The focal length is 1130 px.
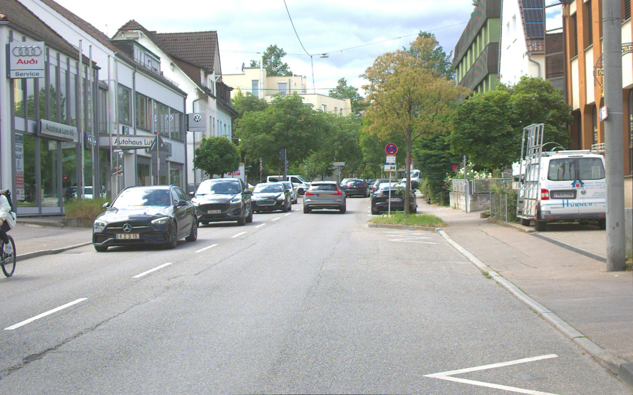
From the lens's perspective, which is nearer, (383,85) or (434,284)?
(434,284)

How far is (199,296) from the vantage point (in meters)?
14.5

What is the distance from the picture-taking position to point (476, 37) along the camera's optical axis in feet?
234

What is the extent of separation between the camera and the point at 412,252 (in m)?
23.4

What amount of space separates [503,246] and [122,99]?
32.4 meters

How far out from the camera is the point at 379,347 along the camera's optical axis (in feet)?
33.4

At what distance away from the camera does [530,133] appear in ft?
115

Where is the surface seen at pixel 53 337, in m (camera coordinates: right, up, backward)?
(-2.49, -1.36, -10.77)

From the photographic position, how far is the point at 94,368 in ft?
29.6

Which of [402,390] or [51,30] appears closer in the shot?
[402,390]

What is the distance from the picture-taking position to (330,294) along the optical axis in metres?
14.9

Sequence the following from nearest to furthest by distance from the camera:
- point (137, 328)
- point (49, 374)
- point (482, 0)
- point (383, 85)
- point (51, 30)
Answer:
1. point (49, 374)
2. point (137, 328)
3. point (383, 85)
4. point (51, 30)
5. point (482, 0)

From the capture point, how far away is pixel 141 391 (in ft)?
26.6

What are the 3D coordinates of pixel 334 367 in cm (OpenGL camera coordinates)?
(16, -139, -906)

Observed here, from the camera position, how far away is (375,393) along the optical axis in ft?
26.6

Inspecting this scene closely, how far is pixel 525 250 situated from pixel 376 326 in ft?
38.7

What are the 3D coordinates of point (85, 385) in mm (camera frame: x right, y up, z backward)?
(-1670, -1396, -8241)

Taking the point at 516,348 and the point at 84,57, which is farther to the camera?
the point at 84,57

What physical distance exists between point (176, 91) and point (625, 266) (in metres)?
53.1

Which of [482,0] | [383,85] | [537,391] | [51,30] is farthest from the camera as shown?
[482,0]

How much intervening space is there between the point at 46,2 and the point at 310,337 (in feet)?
151

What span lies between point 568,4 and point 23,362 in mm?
31566

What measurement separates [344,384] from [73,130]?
36283mm
